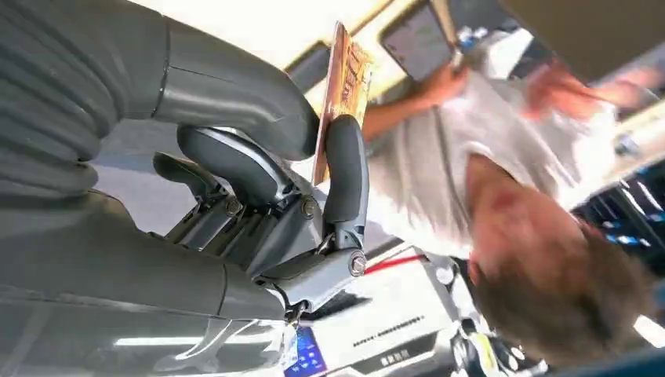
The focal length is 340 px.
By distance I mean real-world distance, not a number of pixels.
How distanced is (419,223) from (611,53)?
38.0 cm

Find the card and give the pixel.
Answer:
(347, 82)

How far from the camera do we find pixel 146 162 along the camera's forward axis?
1699 mm

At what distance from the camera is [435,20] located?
1.454ft

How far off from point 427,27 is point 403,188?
0.240 meters

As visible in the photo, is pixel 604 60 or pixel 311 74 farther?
pixel 311 74

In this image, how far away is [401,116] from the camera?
0.595 meters

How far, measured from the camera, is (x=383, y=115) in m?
0.583

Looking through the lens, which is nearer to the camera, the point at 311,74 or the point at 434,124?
the point at 311,74

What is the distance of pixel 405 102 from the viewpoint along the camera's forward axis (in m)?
0.588

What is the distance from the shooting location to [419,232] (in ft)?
1.812

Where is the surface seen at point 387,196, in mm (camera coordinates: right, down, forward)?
(87, 9, 550)

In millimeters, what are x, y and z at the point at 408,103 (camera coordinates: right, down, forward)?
(130, -152, 587)

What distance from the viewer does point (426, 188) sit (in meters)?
0.554

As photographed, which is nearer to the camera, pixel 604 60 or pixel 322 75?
pixel 604 60

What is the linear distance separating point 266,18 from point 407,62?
232 mm

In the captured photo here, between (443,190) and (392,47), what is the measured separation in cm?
23.4

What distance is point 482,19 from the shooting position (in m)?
0.480
